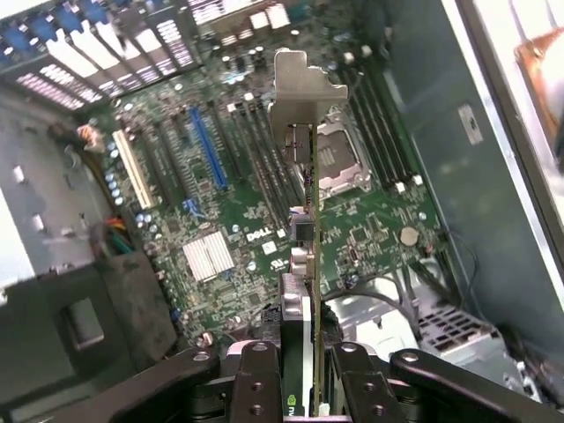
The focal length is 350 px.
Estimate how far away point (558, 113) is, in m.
0.384
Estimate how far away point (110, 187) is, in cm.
36.6
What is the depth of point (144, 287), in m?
0.317
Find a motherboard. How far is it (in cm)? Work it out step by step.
Position in the image: (204, 187)
Edges: (124, 220), (398, 114)
Size in the image = √((398 − 124)² + (220 − 114)²) = 294 px
True size ≈ 31.4 cm
Distance from the camera = focal length × true size ÷ size in the image = 350 × 31.4 ÷ 294 = 37.4 cm
